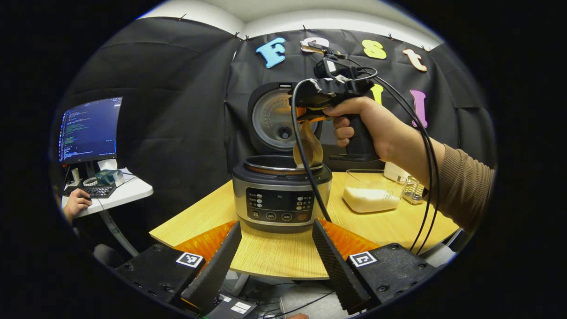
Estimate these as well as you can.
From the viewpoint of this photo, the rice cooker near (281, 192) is 9.7 inches away.
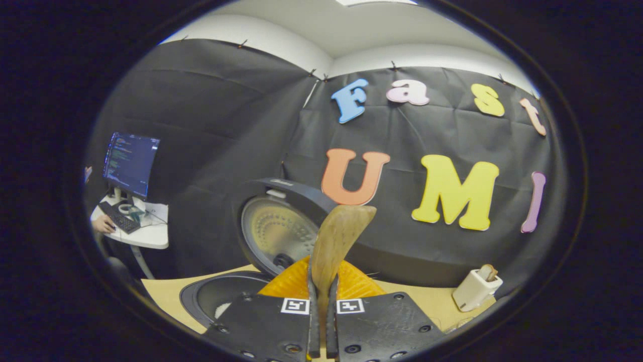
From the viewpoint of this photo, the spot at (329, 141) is 35.4 inches away.
